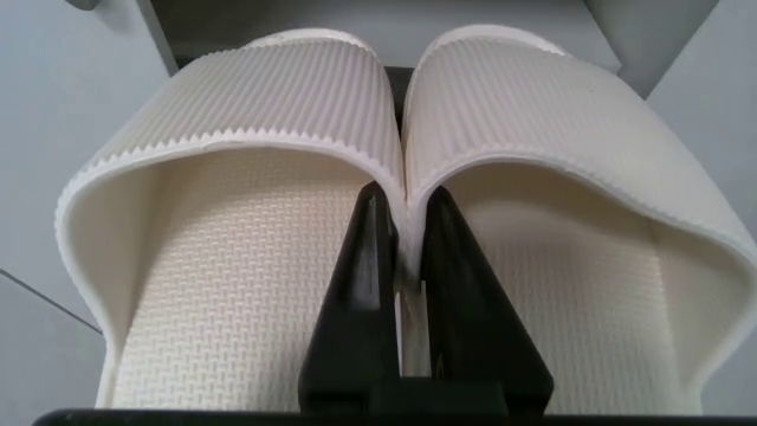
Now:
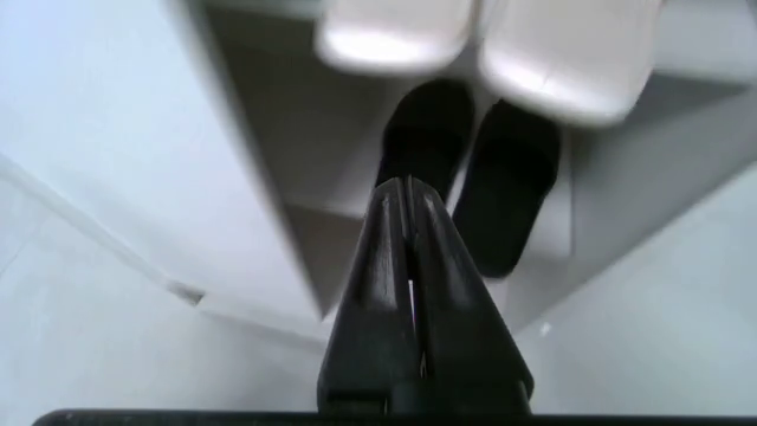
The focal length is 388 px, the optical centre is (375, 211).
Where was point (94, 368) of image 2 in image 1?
out of view
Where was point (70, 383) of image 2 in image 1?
out of view
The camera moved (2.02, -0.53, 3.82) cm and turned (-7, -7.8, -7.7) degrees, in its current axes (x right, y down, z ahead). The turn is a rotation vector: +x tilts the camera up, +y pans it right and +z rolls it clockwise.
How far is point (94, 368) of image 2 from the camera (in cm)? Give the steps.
In image 1: out of view, so can't triangulate
Estimated depth ≈ 67.3 cm
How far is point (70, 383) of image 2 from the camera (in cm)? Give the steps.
In image 1: out of view, so can't triangulate
Estimated depth ≈ 66.1 cm
